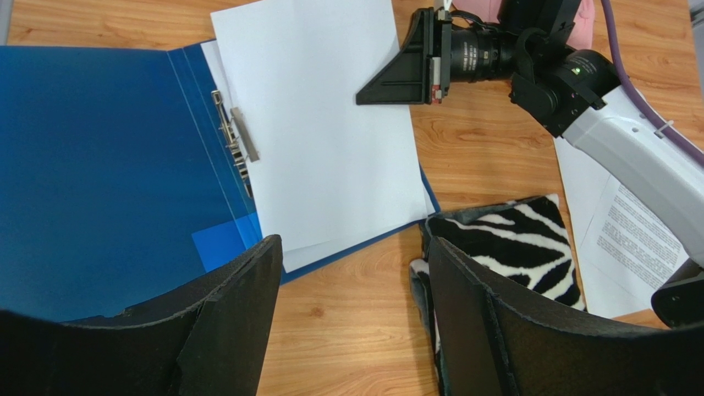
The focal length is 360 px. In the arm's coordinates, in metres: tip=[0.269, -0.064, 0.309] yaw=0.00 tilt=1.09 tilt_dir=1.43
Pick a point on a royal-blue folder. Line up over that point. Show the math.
Royal-blue folder: at (128, 209)
Spot straight below the gripper: (289, 263)
Offset right in the image ≈ -0.181 m
Offset up in the image ≈ 0.055 m
Image right, in the arm's axes = (cos(yaw), sin(yaw)) = (cos(0.00), sin(0.00)) = (1.000, 0.000)
Image up, in the arm's axes = (-sin(yaw), cos(yaw)) = (0.000, 1.000)
Move = offset right × image right + offset up × image up = -0.181 × (1.000, 0.000) + 0.055 × (0.000, 1.000) = (-0.181, 0.055) m
New position = tip + move = (0.269, -0.064) + (-0.181, 0.055) = (0.088, -0.009) m
Distance to move = √((-0.181)² + 0.055²) = 0.189 m
Already lined up (within 0.02 m)? 0.189 ≥ 0.02, so no
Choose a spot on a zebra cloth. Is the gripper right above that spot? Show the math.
Zebra cloth: at (509, 234)
Spot straight below the gripper: (289, 263)
Offset right in the image ≈ 0.284 m
Offset up in the image ≈ 0.042 m
Image right, in the arm's axes = (cos(yaw), sin(yaw)) = (cos(0.00), sin(0.00)) = (1.000, 0.000)
Image up, in the arm's axes = (-sin(yaw), cos(yaw)) = (0.000, 1.000)
Move = offset right × image right + offset up × image up = 0.284 × (1.000, 0.000) + 0.042 × (0.000, 1.000) = (0.284, 0.042) m
New position = tip + move = (0.269, -0.064) + (0.284, 0.042) = (0.553, -0.022) m
Distance to move = √(0.284² + 0.042²) = 0.287 m
Lined up (within 0.02 m)? 0.287 ≥ 0.02, so no
